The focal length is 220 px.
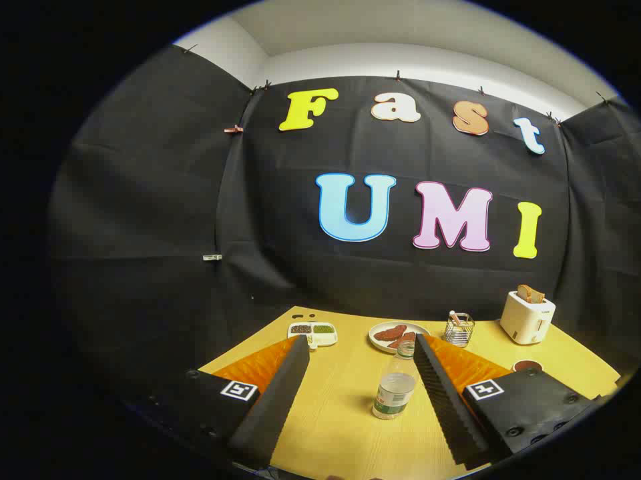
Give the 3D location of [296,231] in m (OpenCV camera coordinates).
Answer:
(-0.100, -0.042, 0.880)

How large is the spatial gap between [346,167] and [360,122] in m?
0.272

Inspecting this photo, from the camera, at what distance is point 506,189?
696 mm

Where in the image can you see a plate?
(376, 343)

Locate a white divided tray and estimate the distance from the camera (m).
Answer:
(318, 331), 0.630 m

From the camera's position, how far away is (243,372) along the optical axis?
0.093 m

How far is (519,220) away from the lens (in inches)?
26.74

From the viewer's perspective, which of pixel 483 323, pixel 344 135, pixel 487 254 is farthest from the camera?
pixel 344 135

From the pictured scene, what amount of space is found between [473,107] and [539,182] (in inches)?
22.77

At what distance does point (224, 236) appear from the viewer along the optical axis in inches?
35.40

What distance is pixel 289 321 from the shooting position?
2.365 feet

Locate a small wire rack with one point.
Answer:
(459, 329)

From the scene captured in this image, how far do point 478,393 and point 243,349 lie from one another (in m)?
0.602

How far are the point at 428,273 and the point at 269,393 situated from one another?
32.48 inches

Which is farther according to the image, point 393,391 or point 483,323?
point 483,323

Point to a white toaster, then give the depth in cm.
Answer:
[526, 319], 39.9 cm

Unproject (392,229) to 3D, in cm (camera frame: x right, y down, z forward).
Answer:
(27.1, -5.0, 79.9)

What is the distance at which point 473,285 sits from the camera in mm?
720

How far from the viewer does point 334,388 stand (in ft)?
1.205

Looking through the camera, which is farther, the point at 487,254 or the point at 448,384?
the point at 487,254

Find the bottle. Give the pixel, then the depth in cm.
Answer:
[395,387], 23.2 cm

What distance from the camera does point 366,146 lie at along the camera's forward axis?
83.2 cm

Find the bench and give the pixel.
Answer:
(340, 413)
